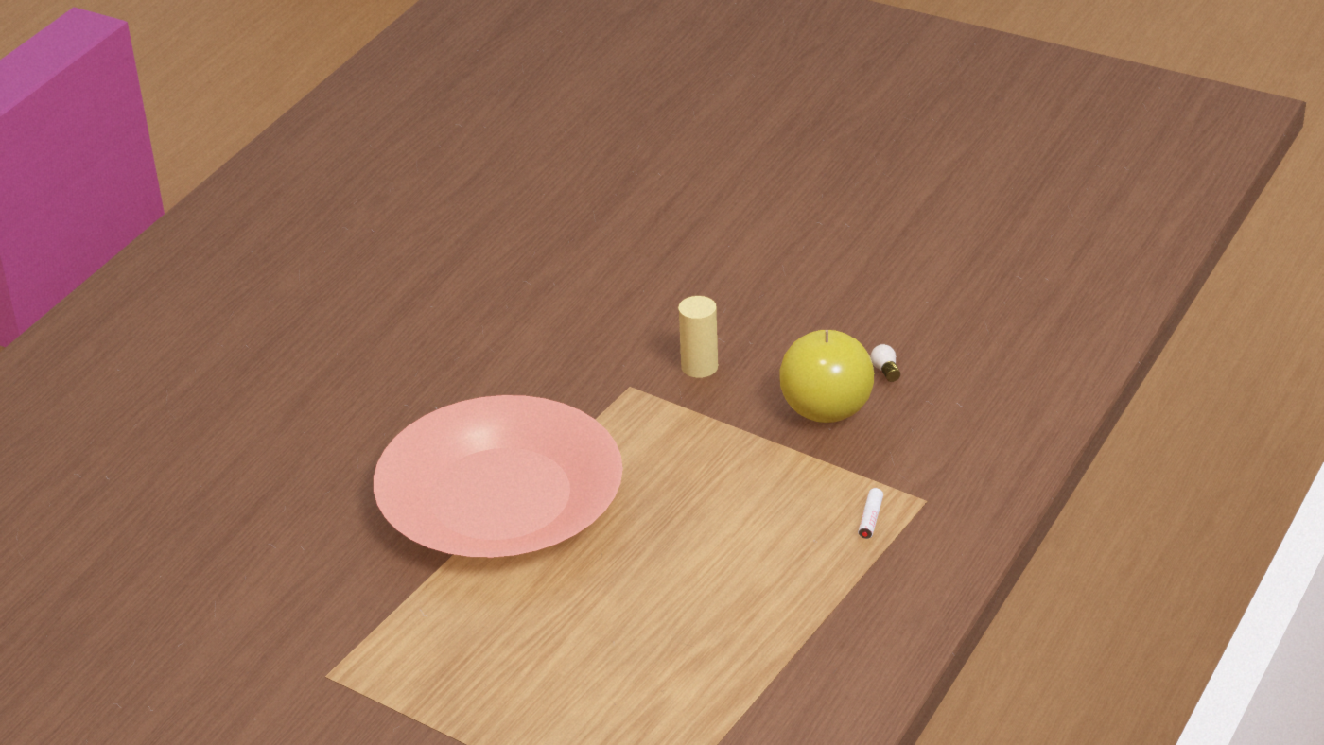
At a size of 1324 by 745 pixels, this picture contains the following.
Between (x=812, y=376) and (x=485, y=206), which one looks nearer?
(x=812, y=376)

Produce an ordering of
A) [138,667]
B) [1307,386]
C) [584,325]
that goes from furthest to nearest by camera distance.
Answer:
1. [1307,386]
2. [584,325]
3. [138,667]

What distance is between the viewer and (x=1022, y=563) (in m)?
1.807

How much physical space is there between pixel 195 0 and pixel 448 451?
2.507 meters

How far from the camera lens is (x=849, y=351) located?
187.9 centimetres

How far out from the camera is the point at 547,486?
6.097ft

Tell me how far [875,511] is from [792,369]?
133 millimetres

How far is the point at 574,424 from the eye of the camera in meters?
1.890

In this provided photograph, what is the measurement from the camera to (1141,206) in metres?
2.117

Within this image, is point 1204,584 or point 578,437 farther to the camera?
point 1204,584

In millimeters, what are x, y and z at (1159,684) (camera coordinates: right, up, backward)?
(566, -354, -2901)

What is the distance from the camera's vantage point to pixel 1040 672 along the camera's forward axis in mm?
2922

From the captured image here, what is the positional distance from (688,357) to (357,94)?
0.521 m

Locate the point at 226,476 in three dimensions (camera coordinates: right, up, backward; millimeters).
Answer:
(-322, -77, -1888)

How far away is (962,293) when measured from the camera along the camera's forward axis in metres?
2.032

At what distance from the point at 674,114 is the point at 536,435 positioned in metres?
0.465

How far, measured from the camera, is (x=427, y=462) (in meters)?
1.877
